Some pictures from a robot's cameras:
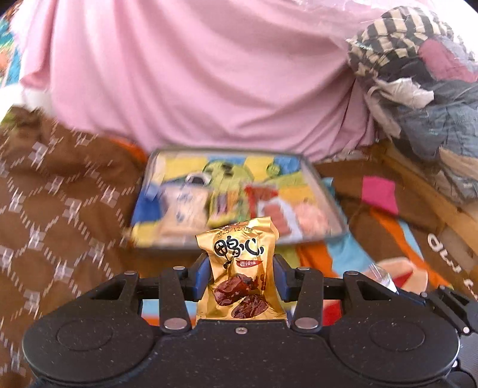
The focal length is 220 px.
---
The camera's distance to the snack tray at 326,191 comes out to 0.439 m.
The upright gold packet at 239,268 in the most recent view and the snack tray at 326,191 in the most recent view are 0.349 m apart.
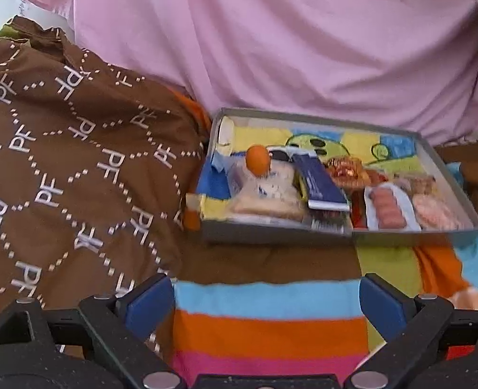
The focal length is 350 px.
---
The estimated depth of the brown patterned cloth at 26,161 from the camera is 0.322 m.
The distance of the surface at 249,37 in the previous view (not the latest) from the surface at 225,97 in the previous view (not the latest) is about 0.162 m.
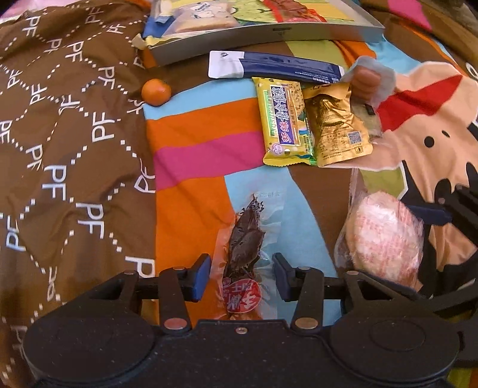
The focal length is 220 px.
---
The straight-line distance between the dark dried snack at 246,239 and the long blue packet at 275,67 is 0.197 m.
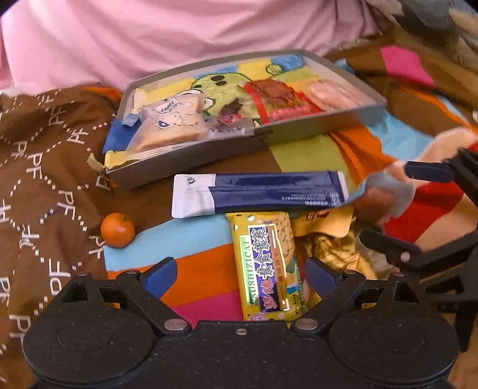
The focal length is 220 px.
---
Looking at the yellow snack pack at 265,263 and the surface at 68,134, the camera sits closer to the yellow snack pack at 265,263.
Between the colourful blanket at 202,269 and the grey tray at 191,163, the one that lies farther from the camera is the grey tray.
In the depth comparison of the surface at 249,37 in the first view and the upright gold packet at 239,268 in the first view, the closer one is the upright gold packet at 239,268 in the first view.
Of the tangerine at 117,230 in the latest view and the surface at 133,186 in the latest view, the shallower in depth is the tangerine at 117,230 in the latest view.
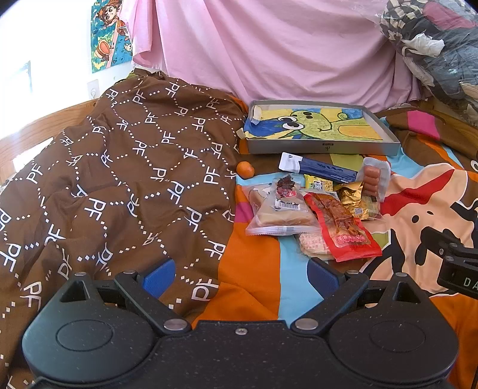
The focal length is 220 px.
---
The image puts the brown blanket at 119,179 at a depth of 0.334 m.
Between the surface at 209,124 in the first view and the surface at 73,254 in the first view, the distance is 0.374 m.
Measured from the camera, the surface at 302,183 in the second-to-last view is 0.209 m away.
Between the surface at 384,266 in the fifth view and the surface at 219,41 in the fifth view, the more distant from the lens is the surface at 219,41 in the fifth view.
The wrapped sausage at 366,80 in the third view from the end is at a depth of 0.183 m.
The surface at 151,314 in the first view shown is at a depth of 0.257 m.
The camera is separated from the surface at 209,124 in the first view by 0.468 m.
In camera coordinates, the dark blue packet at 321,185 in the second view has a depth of 0.398 m.
